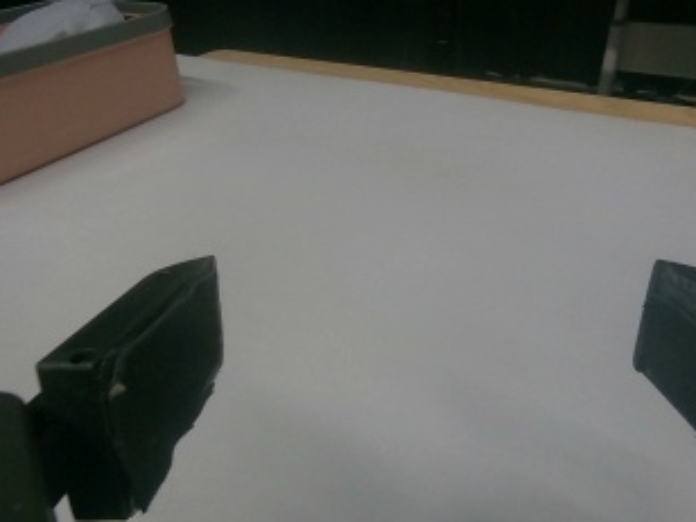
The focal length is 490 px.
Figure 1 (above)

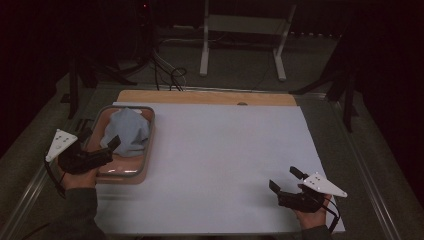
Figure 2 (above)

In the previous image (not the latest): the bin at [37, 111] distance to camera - 398 mm
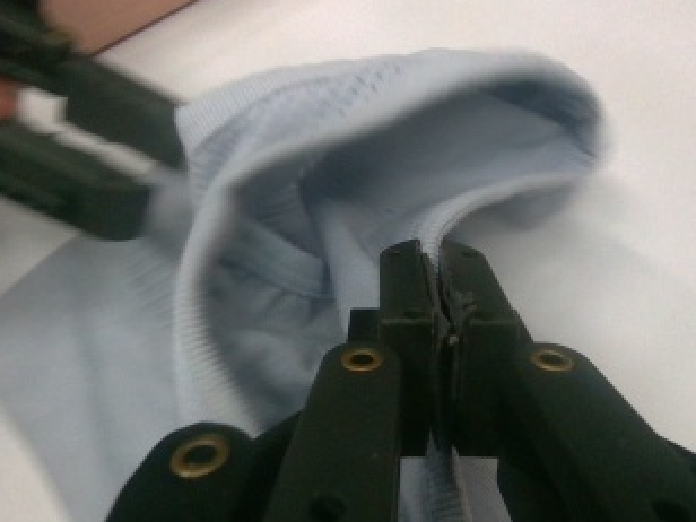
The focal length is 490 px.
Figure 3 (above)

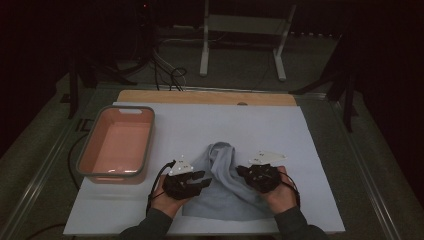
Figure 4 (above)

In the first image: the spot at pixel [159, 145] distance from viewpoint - 436 mm
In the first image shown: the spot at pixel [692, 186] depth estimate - 300 mm
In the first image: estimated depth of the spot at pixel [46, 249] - 322 mm
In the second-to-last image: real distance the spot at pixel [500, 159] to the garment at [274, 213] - 84 mm
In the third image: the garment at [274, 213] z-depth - 173 mm
